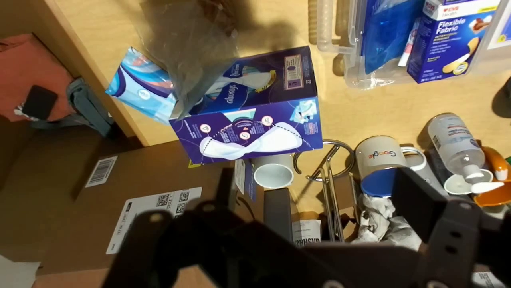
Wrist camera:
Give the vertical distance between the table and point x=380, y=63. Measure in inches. 1.8 in
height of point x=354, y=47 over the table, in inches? 2.2 in
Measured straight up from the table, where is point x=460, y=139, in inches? 2.7 in
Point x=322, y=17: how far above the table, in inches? 2.0 in
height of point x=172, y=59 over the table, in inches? 4.5 in
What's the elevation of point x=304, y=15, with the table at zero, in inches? 0.0 in
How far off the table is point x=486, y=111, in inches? 0.0 in
